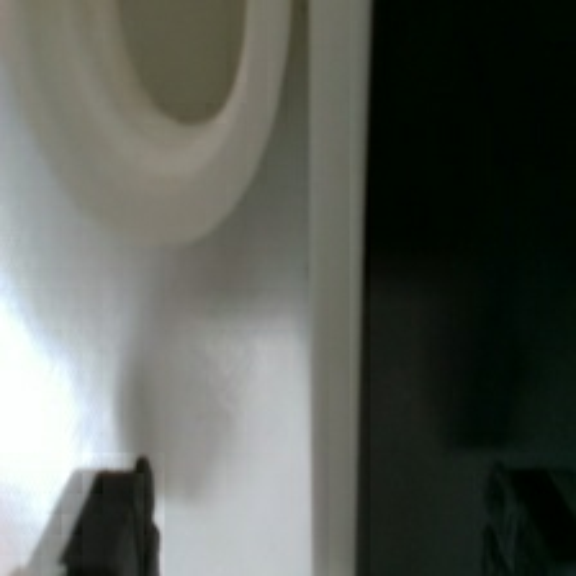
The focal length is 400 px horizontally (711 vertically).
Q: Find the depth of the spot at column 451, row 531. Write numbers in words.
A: Eleven centimetres.
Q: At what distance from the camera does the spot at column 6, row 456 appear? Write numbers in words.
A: Ten centimetres.
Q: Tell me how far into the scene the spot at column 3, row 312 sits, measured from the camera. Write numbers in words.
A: Nine centimetres.
